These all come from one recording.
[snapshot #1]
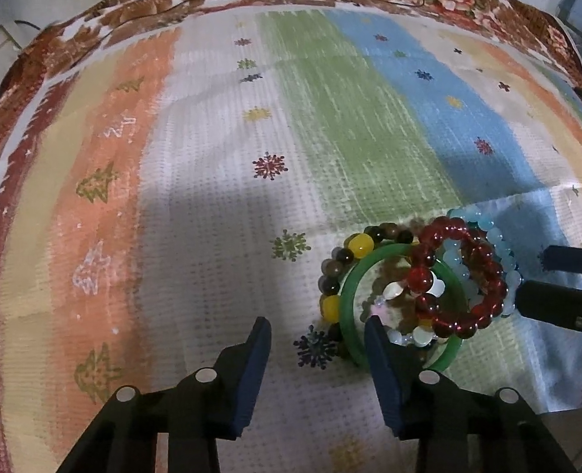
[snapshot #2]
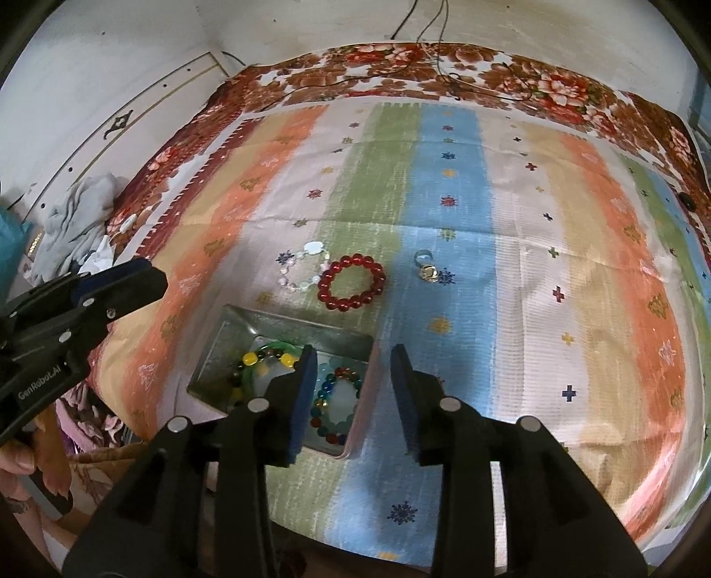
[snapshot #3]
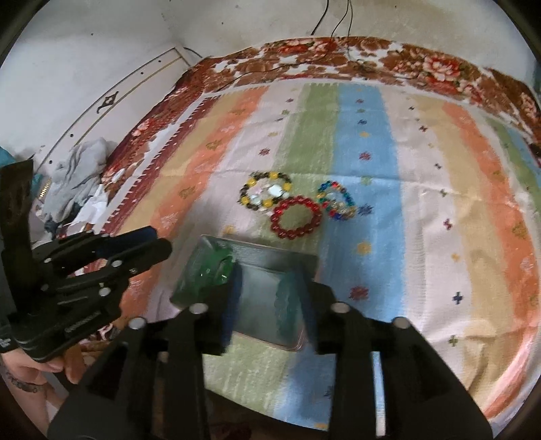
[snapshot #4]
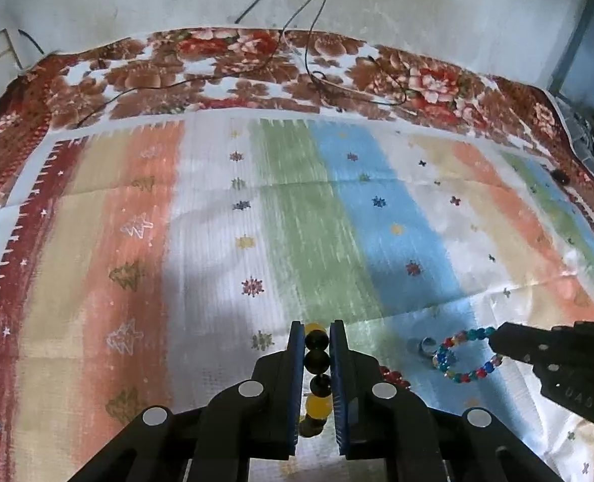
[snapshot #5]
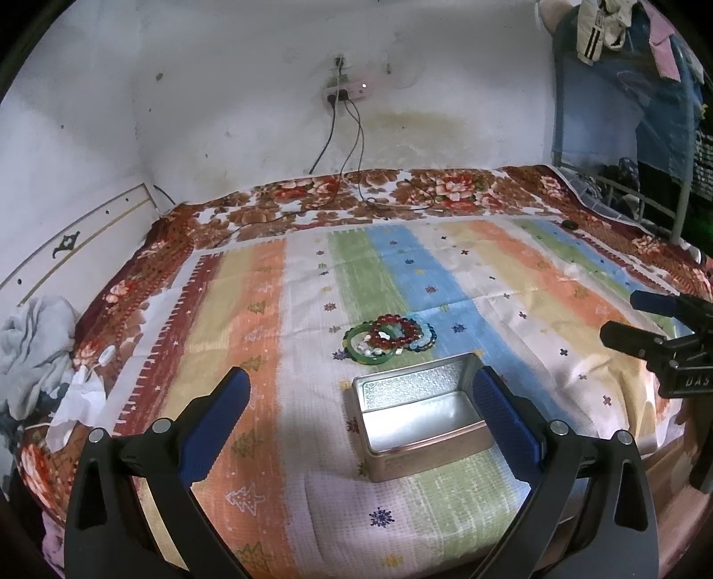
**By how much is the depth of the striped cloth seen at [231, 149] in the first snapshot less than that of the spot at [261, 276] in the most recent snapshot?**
39.7 cm

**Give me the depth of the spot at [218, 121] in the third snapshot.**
52.1 cm

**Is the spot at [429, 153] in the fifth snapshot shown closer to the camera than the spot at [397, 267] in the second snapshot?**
no

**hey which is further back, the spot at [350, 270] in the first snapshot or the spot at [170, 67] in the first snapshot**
the spot at [170, 67] in the first snapshot

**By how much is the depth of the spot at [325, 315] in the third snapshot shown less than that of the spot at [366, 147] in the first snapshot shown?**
11.5 cm

